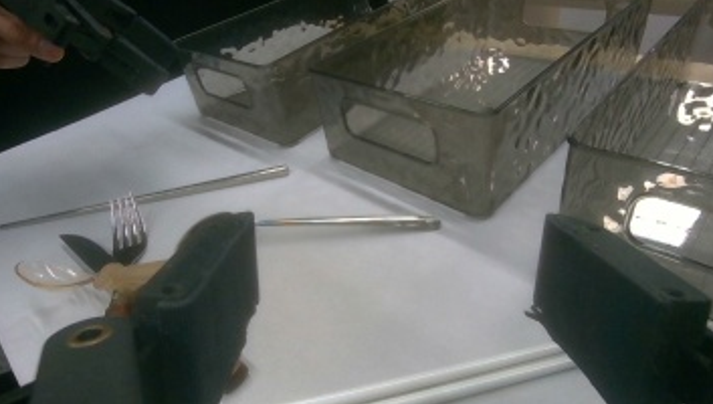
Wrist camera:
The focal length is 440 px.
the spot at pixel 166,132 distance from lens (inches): 17.6
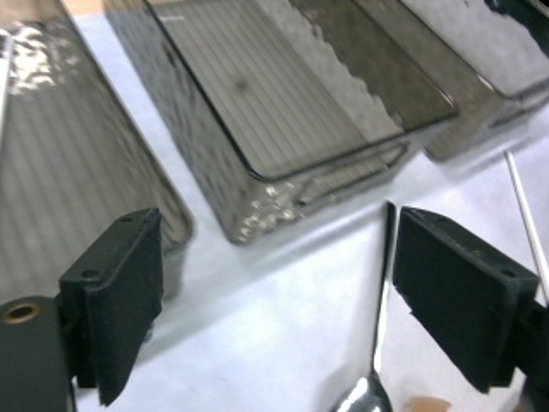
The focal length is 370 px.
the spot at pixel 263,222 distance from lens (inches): 8.7
